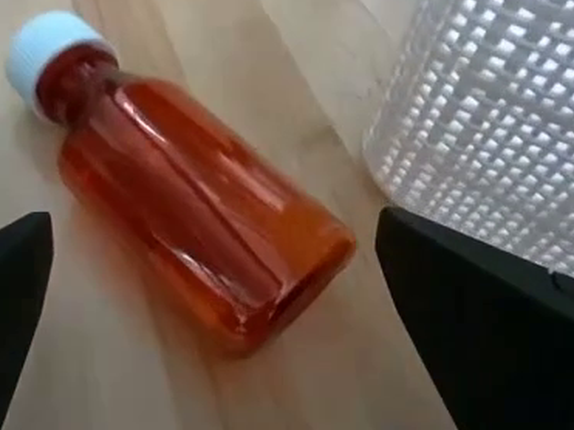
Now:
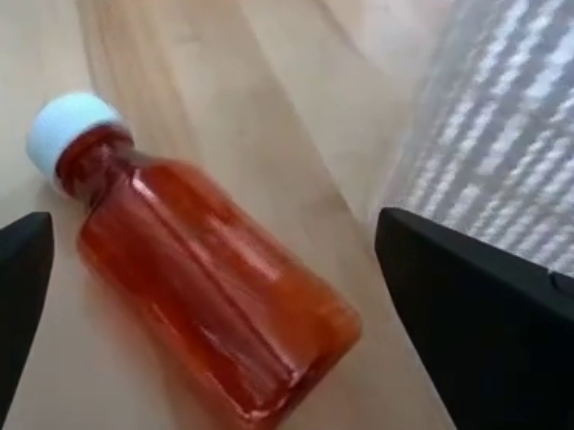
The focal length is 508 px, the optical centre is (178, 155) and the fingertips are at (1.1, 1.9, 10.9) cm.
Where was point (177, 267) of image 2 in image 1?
[163, 183]
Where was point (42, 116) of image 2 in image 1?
[21, 36]
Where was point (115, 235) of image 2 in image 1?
[98, 155]
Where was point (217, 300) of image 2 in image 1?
[207, 217]
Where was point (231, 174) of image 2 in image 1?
[219, 107]
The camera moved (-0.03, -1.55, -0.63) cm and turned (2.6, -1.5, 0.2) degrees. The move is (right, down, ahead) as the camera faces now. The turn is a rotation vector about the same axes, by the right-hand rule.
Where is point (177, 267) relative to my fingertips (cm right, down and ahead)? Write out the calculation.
Match in image 1: (163, 183)
Lens distortion: small
Corrected for the turn = (163, 183) rotated by (-2.6, 1.5, -0.2) degrees = (176, 206)
Shift in y = 206 − 267 = -61 px
Pixels from centre = 206 − 155 = 51 px
Depth = (focal length × move down − pixels from centre × move ahead) / shift = (508 × (-1.55) − 51 × (-0.63)) / (-61) = (-787.4 − (-32.13)) / (-61) = -755.27 / (-61) = 12.4 cm
Right of the camera = (x − centre x) × depth / focal length = (177 − 178) × 12.4 / 508 = 0.0 cm
Down from the camera = (y − centre y) × depth / focal length = (267 − 155) × 12.4 / 508 = 2.7 cm
Offset = (right, down, depth) − fingertips = (0.0, 2.7, 12.4) − (1.1, 1.9, 10.9) = (-1.1, 0.8, 1.5) cm
Is that point where the fingertips would close? maybe
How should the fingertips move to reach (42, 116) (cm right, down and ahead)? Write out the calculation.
Match in image 1: (21, 36)
Lens distortion: small
Corrected for the turn = (21, 36) rotated by (-2.6, 1.5, -0.2) degrees = (36, 61)
Shift in y = 61 − 116 = -55 px
Pixels from centre = 61 − 155 = -94 px
Depth = (focal length × move down − pixels from centre × move ahead) / shift = (508 × (-1.55) − (-94) × (-0.63)) / (-55) = (-787.4 − 59.22) / (-55) = -846.62 / (-55) = 15.4 cm
Right of the camera = (x − centre x) × depth / focal length = (42 − 178) × 15.4 / 508 = -4.1 cm
Down from the camera = (y − centre y) × depth / focal length = (116 − 155) × 15.4 / 508 = -1.2 cm
Offset = (right, down, depth) − fingertips = (-4.1, -1.2, 15.4) − (1.1, 1.9, 10.9) = (-5.2, -3.1, 4.5) cm
Is that point where the fingertips would close? no
